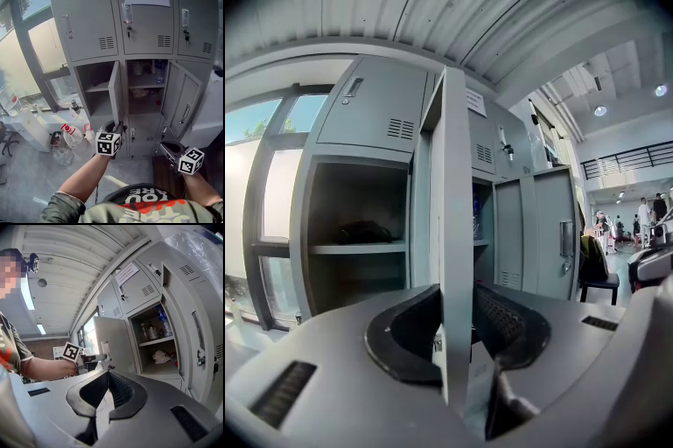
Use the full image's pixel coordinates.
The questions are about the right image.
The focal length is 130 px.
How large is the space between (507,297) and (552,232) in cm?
35.7

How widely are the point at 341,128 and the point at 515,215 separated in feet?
1.803

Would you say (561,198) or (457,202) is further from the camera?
(561,198)

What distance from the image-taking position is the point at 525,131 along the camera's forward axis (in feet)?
2.031

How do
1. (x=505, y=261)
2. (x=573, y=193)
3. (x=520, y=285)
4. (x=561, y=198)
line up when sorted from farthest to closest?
1. (x=505, y=261)
2. (x=520, y=285)
3. (x=561, y=198)
4. (x=573, y=193)

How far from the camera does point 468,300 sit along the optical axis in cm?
8.9

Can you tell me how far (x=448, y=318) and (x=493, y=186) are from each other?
0.444 metres

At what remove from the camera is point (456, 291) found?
88 millimetres

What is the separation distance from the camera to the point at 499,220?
0.446 m

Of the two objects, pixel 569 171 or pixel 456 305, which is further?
pixel 569 171

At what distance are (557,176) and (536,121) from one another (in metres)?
2.505

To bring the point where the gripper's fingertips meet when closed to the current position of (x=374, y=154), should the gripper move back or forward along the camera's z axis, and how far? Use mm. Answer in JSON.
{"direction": "forward", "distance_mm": 159}

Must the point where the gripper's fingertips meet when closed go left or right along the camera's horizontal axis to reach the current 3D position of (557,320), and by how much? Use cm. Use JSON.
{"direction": "right", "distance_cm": 3.6}

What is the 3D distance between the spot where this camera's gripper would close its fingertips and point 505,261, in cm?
37.0

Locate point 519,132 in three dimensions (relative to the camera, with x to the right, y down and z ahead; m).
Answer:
(0.383, -0.499, 0.580)

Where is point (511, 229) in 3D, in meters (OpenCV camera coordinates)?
(0.205, 0.019, 0.409)

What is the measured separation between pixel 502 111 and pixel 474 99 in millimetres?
187

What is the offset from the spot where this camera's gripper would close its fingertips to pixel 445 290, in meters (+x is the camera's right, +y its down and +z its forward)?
(-0.013, -0.005, -0.025)

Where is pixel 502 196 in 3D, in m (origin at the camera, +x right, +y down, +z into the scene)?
(0.188, -0.096, 0.435)

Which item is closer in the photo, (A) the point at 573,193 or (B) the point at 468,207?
(B) the point at 468,207

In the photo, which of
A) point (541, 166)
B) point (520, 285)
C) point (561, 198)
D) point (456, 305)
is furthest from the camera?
point (541, 166)

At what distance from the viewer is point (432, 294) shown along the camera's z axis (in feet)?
0.280

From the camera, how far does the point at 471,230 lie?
0.092 metres

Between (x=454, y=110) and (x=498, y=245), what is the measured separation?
428 millimetres

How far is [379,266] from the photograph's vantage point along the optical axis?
0.555 m

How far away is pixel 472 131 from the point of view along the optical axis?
1.359 ft

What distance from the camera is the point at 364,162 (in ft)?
0.884
